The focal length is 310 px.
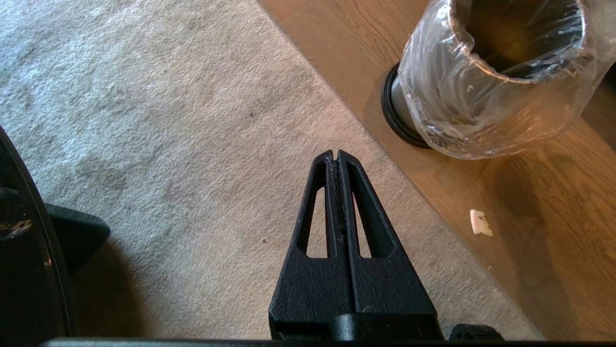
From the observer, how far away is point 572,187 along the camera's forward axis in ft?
2.352

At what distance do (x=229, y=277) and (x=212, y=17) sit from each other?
2.020 ft

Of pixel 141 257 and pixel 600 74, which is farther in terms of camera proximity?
pixel 141 257

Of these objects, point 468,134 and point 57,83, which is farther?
point 57,83

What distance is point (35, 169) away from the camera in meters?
0.687

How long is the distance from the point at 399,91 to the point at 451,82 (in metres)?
0.237

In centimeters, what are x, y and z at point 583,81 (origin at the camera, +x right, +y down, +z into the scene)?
(38.4, -13.9, 43.2)

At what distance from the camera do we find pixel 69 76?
0.727 metres

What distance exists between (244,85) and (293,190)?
10.70 inches

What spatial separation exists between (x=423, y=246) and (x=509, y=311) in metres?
0.225

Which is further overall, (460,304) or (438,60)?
(460,304)

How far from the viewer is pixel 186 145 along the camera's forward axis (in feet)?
2.314

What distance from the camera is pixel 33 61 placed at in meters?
0.732

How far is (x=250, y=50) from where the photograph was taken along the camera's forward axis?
29.51 inches

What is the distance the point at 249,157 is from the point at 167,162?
182mm

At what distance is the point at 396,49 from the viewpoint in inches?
30.26

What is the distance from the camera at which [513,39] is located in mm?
515

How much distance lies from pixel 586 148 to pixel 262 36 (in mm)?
816

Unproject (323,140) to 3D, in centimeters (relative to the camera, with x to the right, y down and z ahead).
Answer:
(3.5, -9.1, 71.7)

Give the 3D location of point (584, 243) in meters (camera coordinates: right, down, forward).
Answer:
(0.621, 0.138, 0.698)

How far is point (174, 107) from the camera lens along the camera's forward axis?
2.362 feet
